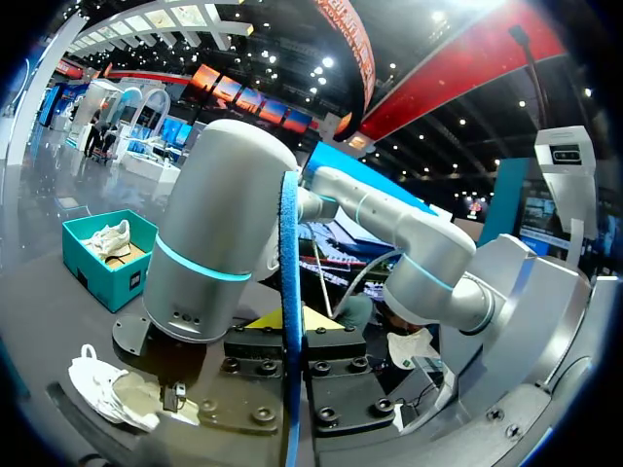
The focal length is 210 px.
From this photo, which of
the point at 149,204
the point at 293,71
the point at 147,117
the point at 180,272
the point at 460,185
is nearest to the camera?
the point at 180,272

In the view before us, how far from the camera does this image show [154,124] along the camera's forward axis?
4.218 metres

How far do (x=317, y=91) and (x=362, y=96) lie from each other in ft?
6.244

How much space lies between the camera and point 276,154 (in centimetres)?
14.1

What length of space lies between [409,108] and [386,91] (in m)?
0.847

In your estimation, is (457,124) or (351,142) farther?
(351,142)

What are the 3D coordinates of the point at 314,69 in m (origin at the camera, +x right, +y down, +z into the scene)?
(0.341, -4.653, 4.562)

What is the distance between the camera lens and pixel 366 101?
4544mm

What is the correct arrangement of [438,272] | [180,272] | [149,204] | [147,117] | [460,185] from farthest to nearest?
[460,185], [147,117], [149,204], [438,272], [180,272]

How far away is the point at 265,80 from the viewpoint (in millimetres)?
5815

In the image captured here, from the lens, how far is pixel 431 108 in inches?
142.63

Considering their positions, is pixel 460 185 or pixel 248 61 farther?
pixel 460 185

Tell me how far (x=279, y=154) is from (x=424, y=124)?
6.852 metres

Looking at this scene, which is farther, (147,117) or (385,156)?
(385,156)

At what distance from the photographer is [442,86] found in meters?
2.838

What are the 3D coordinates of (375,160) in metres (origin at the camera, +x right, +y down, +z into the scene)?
(2.779, -2.763, 7.275)

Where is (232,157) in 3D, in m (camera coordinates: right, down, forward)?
(-0.047, -0.050, 0.126)

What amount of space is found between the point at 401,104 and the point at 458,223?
198.70 inches

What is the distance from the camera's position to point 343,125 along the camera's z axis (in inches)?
241.88

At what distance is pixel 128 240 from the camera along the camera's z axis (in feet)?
1.859

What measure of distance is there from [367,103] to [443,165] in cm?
379.7

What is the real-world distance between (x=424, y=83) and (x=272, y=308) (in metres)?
5.135

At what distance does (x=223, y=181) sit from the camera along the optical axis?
0.419 ft
